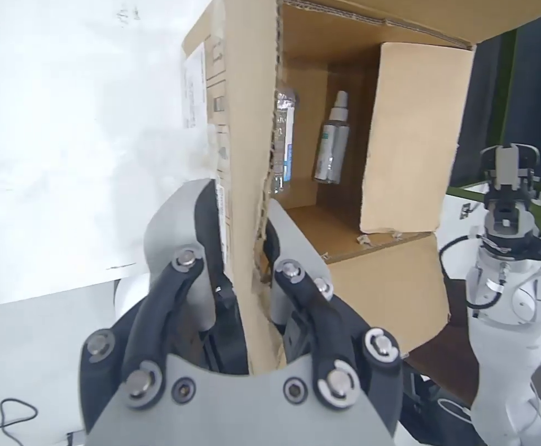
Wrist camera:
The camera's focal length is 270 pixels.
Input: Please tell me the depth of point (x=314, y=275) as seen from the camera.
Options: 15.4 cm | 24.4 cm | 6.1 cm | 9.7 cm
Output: 9.7 cm
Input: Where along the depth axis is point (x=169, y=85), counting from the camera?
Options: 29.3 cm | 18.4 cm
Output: 29.3 cm
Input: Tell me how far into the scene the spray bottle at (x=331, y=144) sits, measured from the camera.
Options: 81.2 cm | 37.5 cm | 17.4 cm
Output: 37.5 cm
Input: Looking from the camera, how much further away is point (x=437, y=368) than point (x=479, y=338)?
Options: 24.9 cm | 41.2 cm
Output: 41.2 cm
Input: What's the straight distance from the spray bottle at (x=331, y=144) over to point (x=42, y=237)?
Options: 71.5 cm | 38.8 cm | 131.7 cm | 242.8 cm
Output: 38.8 cm
